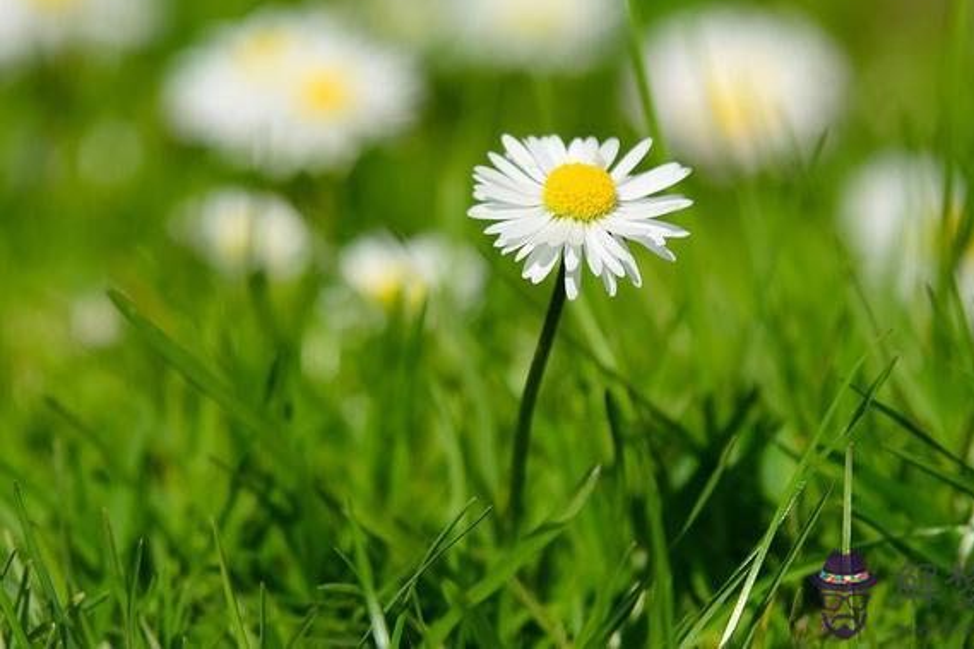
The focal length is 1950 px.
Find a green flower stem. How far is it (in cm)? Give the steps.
Location: (529, 403)
Edges: (512, 533), (560, 262)
Size in pixels = sqrt((560 - 512)^2 + (533 - 262)^2) = 275 px
Real size ≈ 2.9 cm
Distance from the camera = focal length * real size / size in pixels = 1950 * 2.9 / 275 = 20.6 cm
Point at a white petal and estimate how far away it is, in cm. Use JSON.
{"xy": [644, 228], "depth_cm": 19.9}
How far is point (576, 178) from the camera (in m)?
0.20
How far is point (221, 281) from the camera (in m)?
0.32
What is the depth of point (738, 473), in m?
0.23
